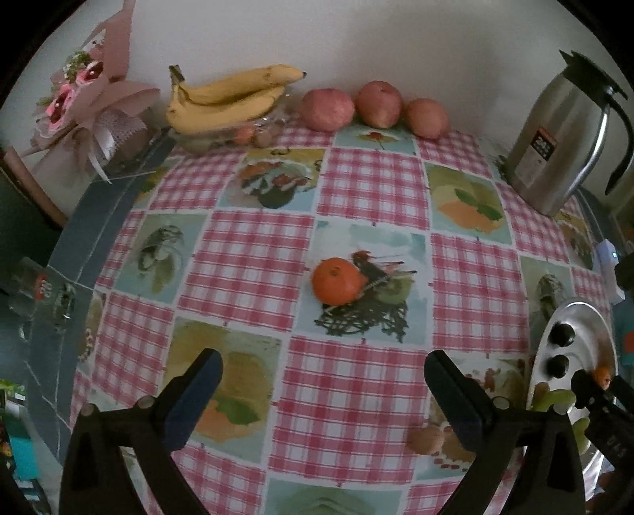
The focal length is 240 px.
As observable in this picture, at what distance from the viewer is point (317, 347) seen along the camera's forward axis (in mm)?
198

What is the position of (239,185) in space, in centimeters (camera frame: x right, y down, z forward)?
(-10.0, -11.5, 27.4)

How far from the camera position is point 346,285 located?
18.9 cm

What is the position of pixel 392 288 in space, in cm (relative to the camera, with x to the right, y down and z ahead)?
(6.4, 0.9, 21.5)

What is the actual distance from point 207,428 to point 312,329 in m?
0.134

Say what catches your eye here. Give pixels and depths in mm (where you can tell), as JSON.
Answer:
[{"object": "steel jug", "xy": [555, 147]}, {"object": "pink-checked fruit-print cloth", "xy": [254, 273], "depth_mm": 227}]

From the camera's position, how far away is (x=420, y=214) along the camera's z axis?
24.6 centimetres

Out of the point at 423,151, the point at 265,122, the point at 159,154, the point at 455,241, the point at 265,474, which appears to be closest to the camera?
the point at 265,474

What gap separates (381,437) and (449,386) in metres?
0.120

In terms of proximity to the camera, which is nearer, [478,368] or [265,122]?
[478,368]

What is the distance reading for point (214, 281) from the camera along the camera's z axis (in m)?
0.226

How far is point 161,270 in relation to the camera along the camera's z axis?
235 mm

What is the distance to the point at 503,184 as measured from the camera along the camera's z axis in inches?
10.66

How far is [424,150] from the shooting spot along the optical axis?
294 mm

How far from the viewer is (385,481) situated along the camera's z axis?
0.145 meters

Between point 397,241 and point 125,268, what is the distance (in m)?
0.331

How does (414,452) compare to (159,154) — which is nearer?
(414,452)

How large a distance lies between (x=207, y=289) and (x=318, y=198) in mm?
152
